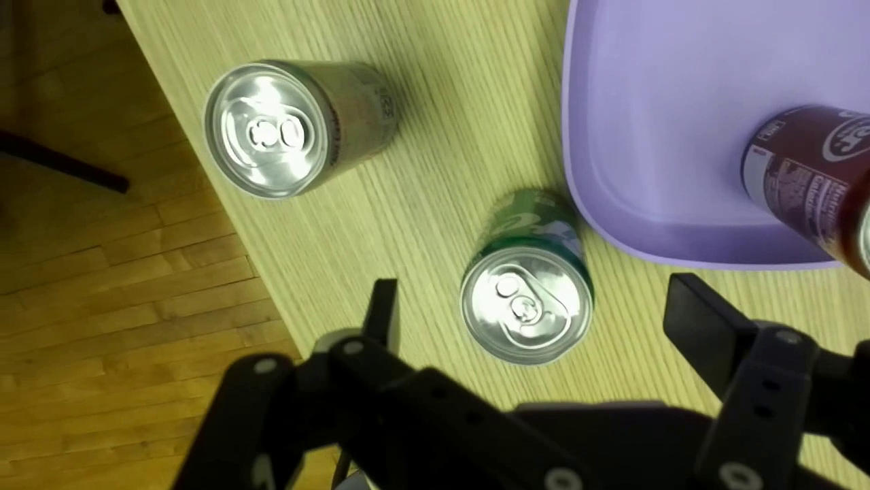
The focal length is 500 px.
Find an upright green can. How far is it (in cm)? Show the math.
Pixel: (530, 238)
Endpoints: (476, 253), (594, 307)
Apparent size = sqrt((594 - 476)**2 + (307 - 253)**2) = 130 px
Real size ~ 5.3 cm
Depth = focal length * real size / apparent size = 500 * 5.3 / 130 = 20.4 cm
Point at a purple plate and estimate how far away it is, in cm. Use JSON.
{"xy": [652, 156], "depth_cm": 27.6}
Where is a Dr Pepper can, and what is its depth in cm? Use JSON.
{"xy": [809, 170], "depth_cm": 20.8}
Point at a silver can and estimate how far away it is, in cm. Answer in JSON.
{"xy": [306, 128], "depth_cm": 19.5}
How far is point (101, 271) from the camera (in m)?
1.27
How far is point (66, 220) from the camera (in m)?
1.24
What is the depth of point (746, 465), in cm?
7.1
